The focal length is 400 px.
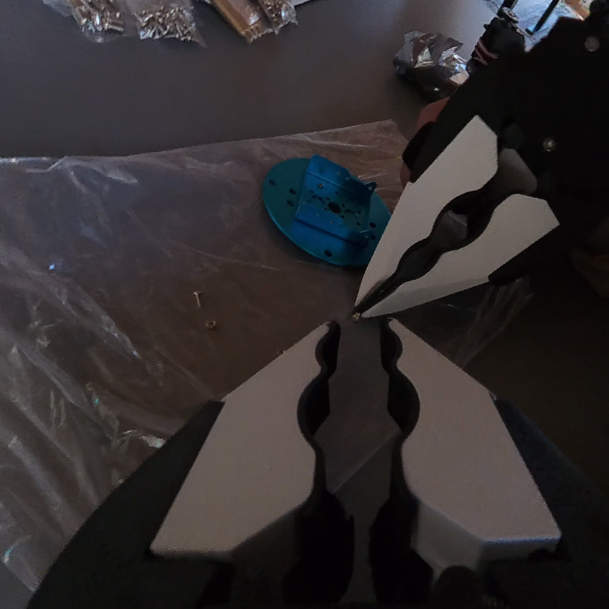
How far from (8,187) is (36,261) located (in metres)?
0.027

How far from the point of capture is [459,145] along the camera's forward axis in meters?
0.184

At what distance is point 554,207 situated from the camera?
177mm

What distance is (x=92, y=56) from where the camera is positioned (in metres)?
0.252

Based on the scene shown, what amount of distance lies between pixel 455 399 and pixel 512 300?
0.644ft

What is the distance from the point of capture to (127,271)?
182mm

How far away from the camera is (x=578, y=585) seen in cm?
4.8

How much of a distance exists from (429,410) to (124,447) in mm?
109

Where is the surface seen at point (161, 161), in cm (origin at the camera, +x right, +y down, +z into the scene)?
(-6.7, -6.7, 22.2)

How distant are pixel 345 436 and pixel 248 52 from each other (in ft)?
0.884

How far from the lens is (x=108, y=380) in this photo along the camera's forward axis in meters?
0.154

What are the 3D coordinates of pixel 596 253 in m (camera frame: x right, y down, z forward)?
(0.224, -0.038, 0.282)

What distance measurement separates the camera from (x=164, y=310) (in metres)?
0.177

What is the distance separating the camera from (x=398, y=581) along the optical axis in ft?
0.446

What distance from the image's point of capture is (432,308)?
0.225 metres

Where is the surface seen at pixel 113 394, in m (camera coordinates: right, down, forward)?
(-0.067, 0.034, 0.152)
